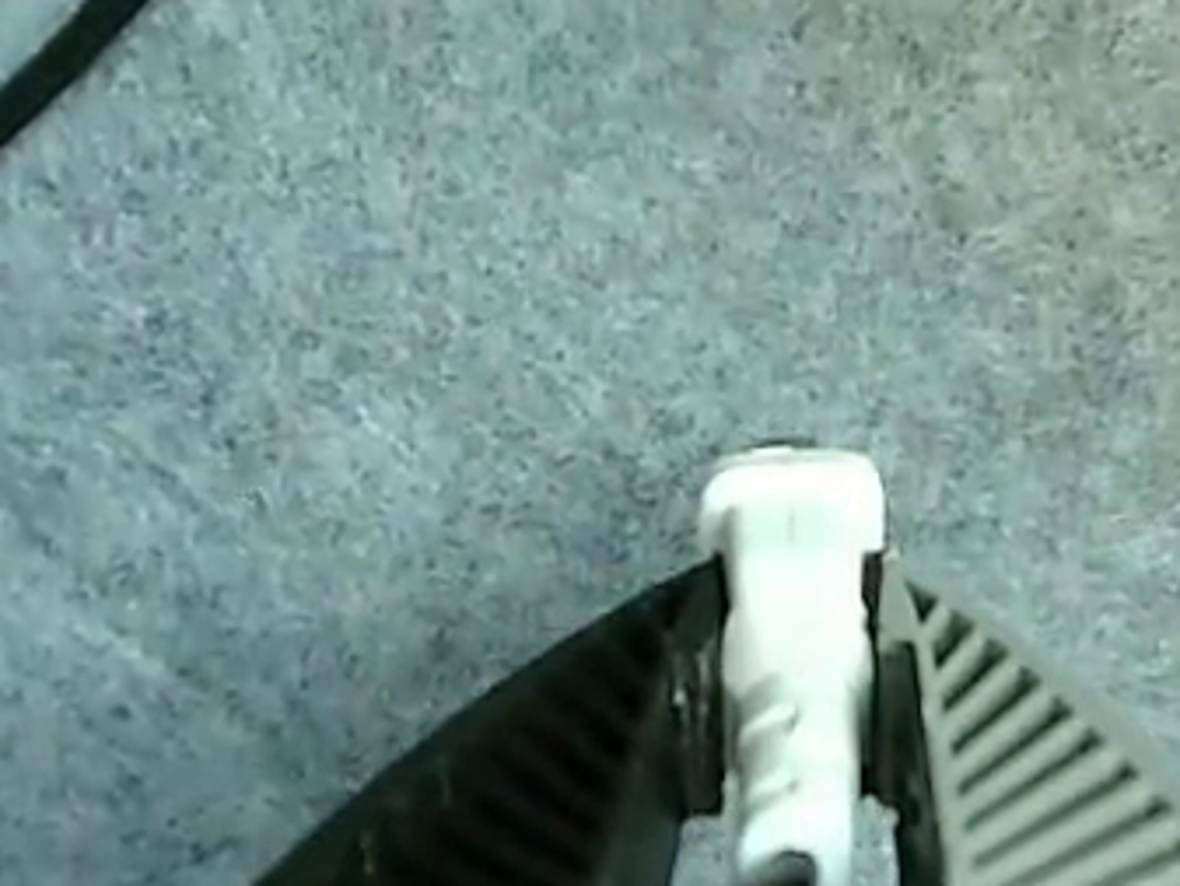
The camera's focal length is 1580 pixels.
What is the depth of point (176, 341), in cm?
15.1
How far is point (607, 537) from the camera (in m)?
0.156
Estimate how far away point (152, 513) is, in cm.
15.4
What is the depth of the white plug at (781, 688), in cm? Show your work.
Physical size: about 1.1 cm
Endpoints: (723, 688), (870, 688)
Apparent size = 870 - 723 = 147 px
Distance from the camera = focal length * physical size / apparent size = 1580 * 1.1 / 147 = 11.8 cm
